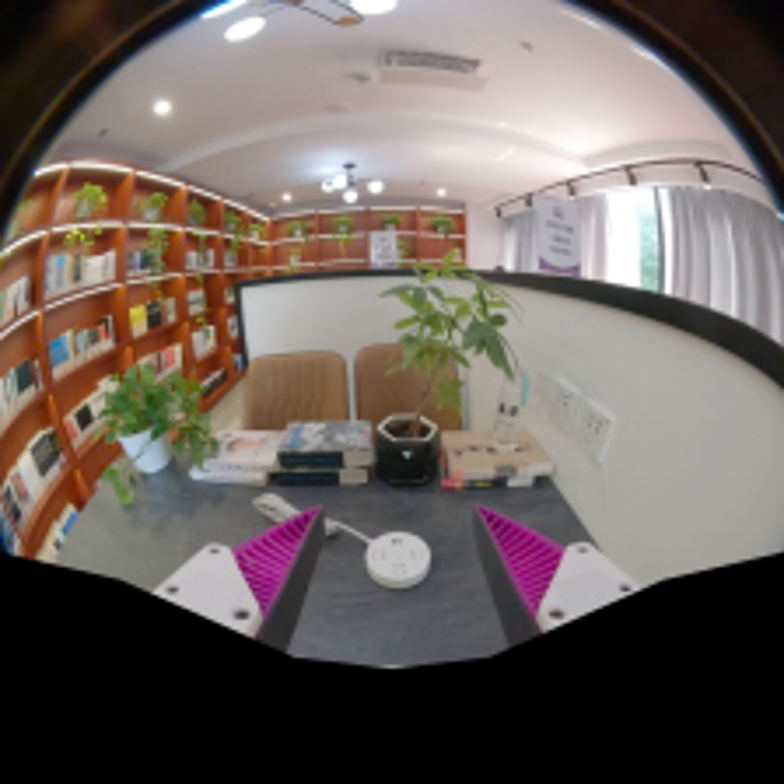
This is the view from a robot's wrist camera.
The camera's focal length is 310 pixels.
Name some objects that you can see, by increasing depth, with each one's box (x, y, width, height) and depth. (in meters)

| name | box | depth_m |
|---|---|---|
| white round power strip | [364, 532, 66, 56] | 0.426 |
| white wall socket | [578, 399, 38, 63] | 0.470 |
| white wall socket | [553, 378, 28, 56] | 0.573 |
| potted plant | [102, 364, 115, 140] | 0.576 |
| white hanging banner | [532, 196, 49, 80] | 0.610 |
| book | [276, 420, 98, 49] | 0.648 |
| book | [441, 430, 112, 56] | 0.651 |
| book | [203, 430, 81, 42] | 0.674 |
| brown chair | [245, 350, 105, 80] | 1.124 |
| brown chair | [354, 343, 108, 87] | 1.198 |
| potted plant | [186, 200, 20, 28] | 2.198 |
| ceiling lamp | [322, 164, 63, 39] | 2.449 |
| potted plant | [382, 214, 20, 17] | 4.328 |
| potted plant | [430, 217, 25, 21] | 4.345 |
| potted plant | [332, 217, 22, 39] | 4.376 |

